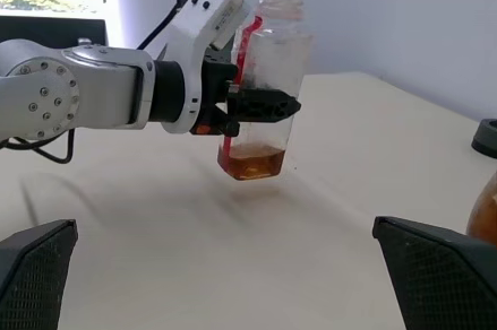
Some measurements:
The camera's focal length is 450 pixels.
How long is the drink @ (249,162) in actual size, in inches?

2.4 inches.

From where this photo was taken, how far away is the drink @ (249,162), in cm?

42.8 centimetres.

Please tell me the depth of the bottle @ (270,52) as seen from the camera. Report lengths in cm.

36.4 centimetres.

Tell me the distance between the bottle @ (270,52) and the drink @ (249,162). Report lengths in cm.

10.7 centimetres.

